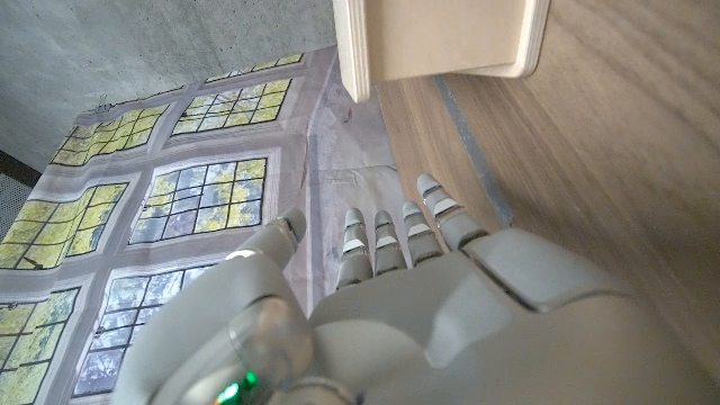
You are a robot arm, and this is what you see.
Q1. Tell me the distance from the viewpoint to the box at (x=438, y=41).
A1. 0.139 metres

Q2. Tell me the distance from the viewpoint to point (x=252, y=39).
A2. 0.856 metres

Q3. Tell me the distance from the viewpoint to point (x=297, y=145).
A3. 0.585 metres

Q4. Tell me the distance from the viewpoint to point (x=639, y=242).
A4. 0.112 metres

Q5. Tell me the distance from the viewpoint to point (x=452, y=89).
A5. 0.259 metres

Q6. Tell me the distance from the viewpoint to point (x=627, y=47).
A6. 0.106 metres

